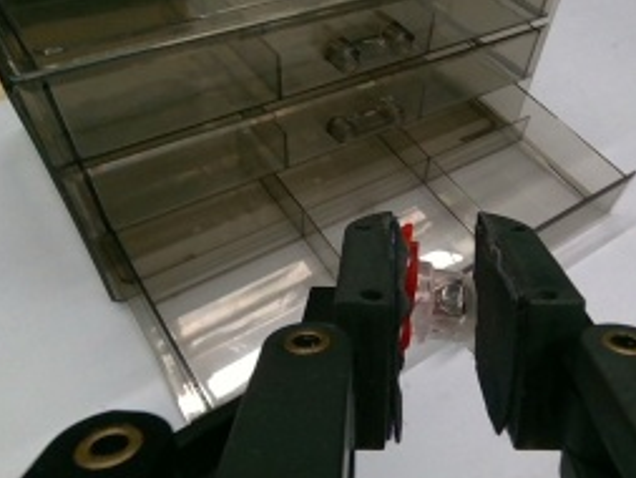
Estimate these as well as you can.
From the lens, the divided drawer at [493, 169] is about 287 mm away.
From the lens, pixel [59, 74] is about 158 mm away.
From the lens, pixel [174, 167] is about 201 mm away.
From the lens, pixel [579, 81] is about 347 mm away.
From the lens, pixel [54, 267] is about 244 mm away.
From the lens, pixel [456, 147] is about 296 mm away.
